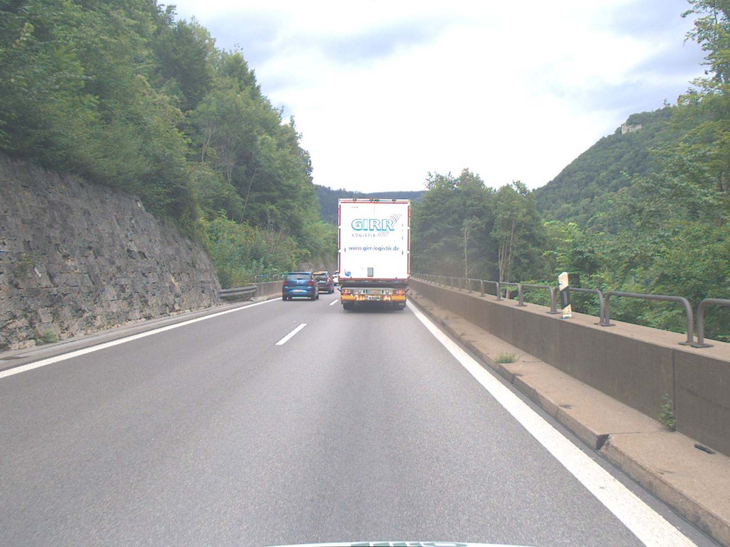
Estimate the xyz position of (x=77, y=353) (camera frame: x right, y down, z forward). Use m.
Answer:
(-5.15, 1.36, 13.27)

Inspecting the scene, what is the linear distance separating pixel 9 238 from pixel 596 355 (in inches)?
466

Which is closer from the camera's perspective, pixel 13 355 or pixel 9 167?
pixel 13 355

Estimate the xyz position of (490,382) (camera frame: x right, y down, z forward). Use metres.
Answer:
(1.77, 1.46, 10.41)

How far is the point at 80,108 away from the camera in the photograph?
2110 cm

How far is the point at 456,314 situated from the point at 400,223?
393 centimetres

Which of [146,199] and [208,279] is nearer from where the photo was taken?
[146,199]

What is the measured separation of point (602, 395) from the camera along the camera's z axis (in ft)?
27.2

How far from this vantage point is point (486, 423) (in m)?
7.55

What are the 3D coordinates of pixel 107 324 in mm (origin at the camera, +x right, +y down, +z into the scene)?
(-6428, 1215, 18488)

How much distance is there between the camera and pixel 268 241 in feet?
246

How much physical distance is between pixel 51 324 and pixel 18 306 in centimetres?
126

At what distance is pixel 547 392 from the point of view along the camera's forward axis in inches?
344

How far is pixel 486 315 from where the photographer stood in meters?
17.4

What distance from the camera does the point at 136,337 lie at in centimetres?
1648

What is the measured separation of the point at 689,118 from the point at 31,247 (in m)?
31.1

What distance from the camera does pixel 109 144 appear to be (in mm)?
20817

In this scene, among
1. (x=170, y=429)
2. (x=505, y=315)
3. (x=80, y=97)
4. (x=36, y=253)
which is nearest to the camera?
(x=170, y=429)

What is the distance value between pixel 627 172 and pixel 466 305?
31.8 feet

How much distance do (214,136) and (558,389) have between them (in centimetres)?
7021

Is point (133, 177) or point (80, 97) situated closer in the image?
point (80, 97)

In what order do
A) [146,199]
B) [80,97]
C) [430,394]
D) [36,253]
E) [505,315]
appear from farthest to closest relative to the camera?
1. [146,199]
2. [80,97]
3. [36,253]
4. [505,315]
5. [430,394]

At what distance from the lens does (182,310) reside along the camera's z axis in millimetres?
25610
